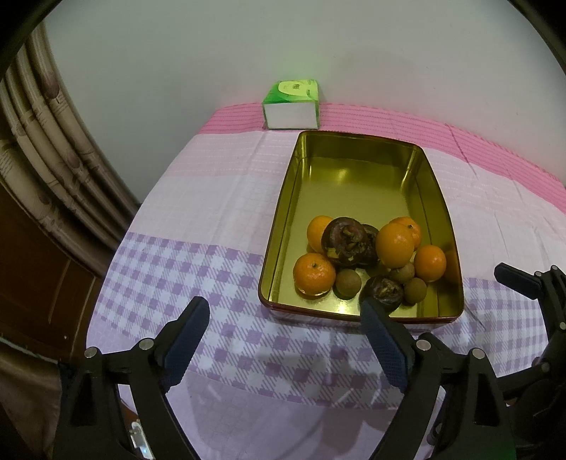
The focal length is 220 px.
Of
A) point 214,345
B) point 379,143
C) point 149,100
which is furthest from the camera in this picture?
point 149,100

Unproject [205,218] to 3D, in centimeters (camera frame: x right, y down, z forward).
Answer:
(-10.0, -2.7, 26.4)

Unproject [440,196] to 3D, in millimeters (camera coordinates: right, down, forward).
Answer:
(172, -48, 191)

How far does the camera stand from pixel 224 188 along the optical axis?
291mm

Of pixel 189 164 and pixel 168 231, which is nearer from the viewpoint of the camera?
pixel 168 231

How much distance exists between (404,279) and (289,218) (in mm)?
139

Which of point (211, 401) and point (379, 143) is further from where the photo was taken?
point (379, 143)

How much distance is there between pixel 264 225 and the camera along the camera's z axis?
0.249 m

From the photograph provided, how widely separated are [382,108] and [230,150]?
34.4 cm

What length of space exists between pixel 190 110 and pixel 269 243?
0.524m

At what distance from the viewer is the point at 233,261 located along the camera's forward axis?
227 millimetres

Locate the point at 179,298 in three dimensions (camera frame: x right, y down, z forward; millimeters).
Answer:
(-114, 63, 211)

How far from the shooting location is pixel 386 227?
0.572 ft

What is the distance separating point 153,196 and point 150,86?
39.9cm

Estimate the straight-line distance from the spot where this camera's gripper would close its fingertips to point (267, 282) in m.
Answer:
0.045

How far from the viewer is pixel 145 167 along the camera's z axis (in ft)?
2.310

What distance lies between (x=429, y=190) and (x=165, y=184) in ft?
1.280

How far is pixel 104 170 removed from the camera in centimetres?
68.6

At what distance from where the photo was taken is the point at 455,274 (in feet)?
0.491

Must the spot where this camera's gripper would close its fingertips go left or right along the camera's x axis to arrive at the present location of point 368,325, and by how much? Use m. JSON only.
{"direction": "right", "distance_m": 0.042}

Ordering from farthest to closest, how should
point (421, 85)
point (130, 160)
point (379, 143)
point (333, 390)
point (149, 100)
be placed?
point (130, 160)
point (149, 100)
point (421, 85)
point (379, 143)
point (333, 390)

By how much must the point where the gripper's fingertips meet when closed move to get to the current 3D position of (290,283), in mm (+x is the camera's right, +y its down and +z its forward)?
(7, 8, 78)

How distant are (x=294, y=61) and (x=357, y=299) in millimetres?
455

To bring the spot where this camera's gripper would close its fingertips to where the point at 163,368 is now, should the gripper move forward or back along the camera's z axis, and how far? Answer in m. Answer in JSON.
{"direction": "back", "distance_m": 0.071}

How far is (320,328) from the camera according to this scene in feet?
0.604

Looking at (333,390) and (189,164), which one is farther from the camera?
(189,164)

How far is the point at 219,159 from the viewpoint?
332mm
